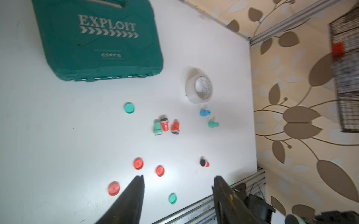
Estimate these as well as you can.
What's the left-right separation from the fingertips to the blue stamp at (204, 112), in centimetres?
9.6 centimetres to the right
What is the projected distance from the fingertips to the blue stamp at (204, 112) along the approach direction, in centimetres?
approximately 36.0 centimetres
